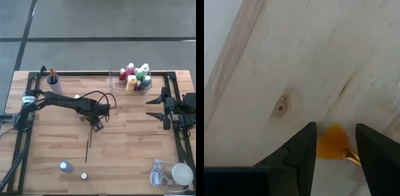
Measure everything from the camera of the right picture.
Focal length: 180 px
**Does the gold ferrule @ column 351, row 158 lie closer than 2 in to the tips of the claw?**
yes

